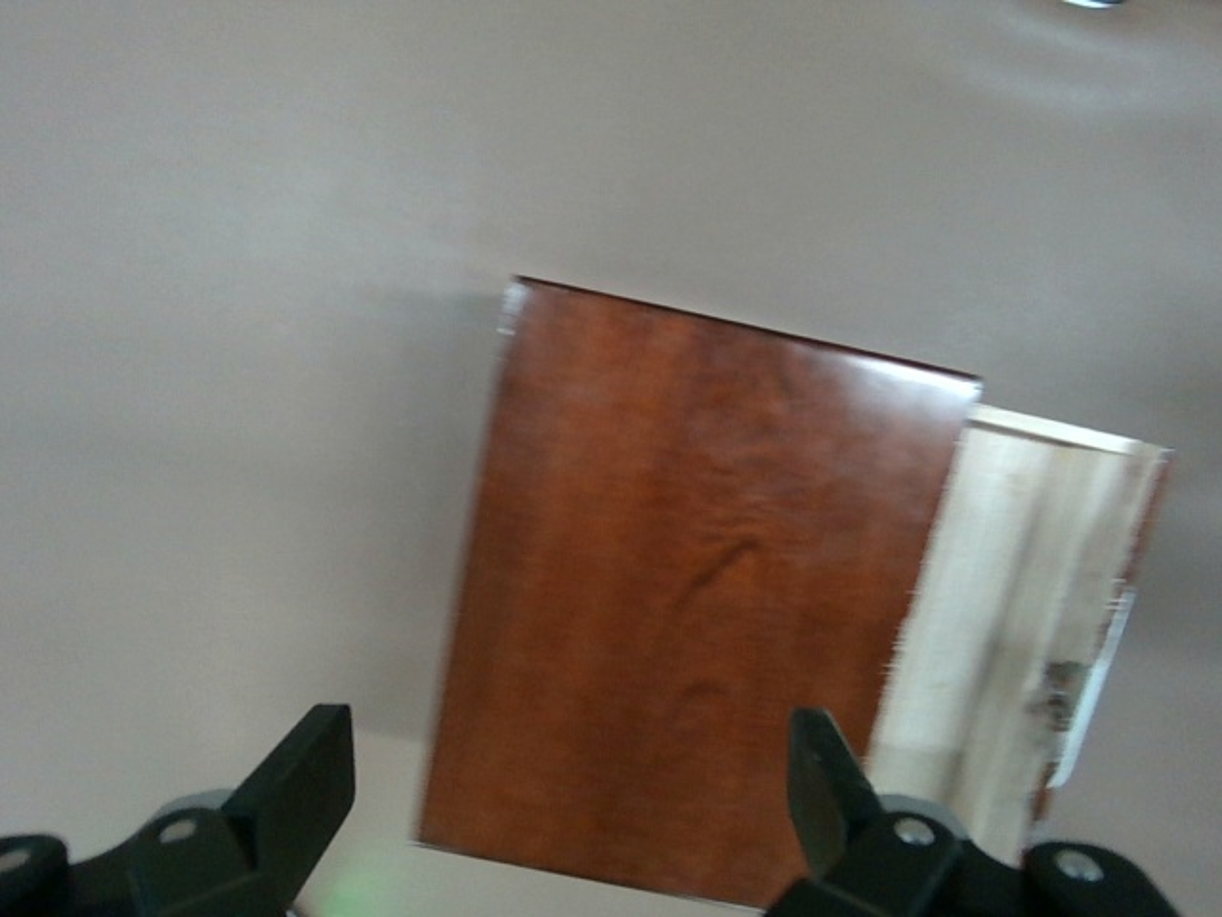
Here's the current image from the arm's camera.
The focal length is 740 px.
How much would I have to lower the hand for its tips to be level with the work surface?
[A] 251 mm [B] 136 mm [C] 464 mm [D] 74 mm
[C] 464 mm

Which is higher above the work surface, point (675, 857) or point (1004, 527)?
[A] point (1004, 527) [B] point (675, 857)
[B] point (675, 857)

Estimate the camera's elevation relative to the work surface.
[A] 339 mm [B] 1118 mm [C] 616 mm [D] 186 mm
[C] 616 mm

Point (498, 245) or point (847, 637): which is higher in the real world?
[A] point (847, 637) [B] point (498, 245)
[A] point (847, 637)

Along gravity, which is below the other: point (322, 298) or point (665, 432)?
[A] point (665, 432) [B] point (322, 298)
[B] point (322, 298)

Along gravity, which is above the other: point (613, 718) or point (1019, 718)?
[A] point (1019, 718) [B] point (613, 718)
[B] point (613, 718)

